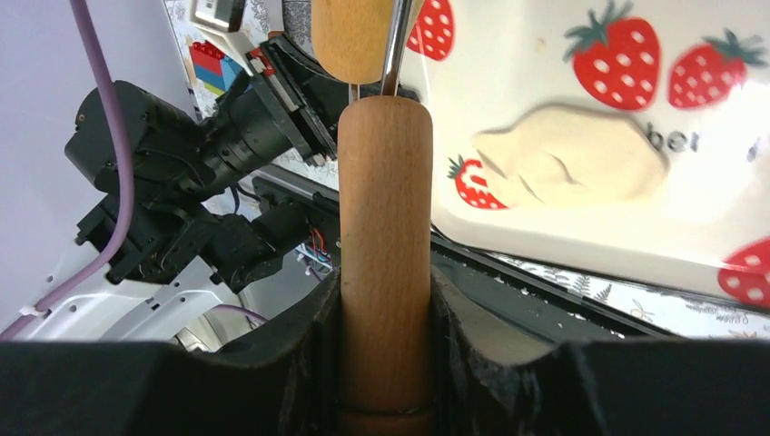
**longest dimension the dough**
~4.9 in

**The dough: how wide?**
~2.9 in

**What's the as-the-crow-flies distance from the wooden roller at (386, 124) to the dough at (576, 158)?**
~8.3 in

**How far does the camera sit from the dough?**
~10.9 in

